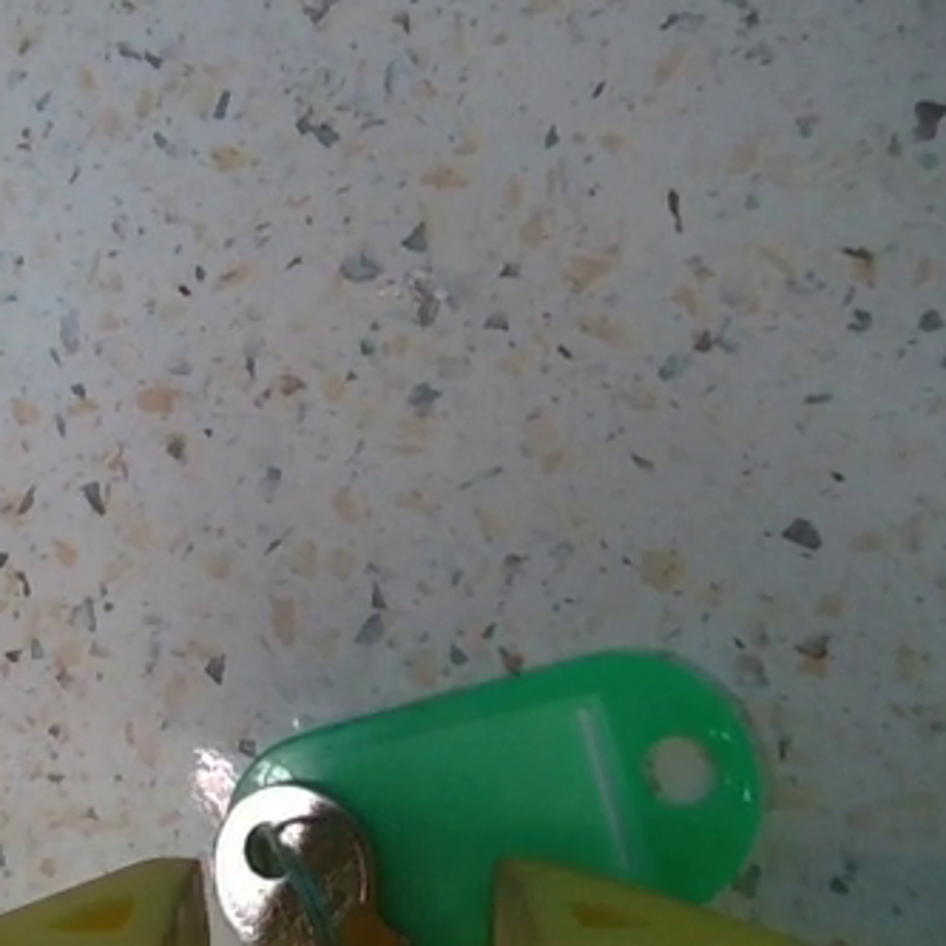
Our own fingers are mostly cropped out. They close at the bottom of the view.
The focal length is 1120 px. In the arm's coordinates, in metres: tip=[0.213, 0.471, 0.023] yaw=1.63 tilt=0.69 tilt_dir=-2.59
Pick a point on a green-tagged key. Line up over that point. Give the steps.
Green-tagged key: pixel (512, 779)
Going straight down, the gripper lands at: (370, 902)
Error right in the picture ≈ 0.013 m
Error up in the picture ≈ 0.010 m
Picture right, in the arm's axes = (cos(yaw), sin(yaw)) = (cos(1.63), sin(1.63)) = (-0.059, 0.998)
Picture up, in the arm's axes = (-sin(yaw), cos(yaw)) = (-0.998, -0.059)
Move = error right * picture right + error up * picture up = 0.013 * (-0.059, 0.998) + 0.010 * (-0.998, -0.059) = (-0.011, 0.012) m
Goal = tip + move = (0.213, 0.471) + (-0.011, 0.012) = (0.202, 0.483) m
Distance to move = sqrt((-0.011)^2 + 0.012^2) = 0.016 m
Lined up already (within 0.02 m)? 0.016 < 0.02, so yes
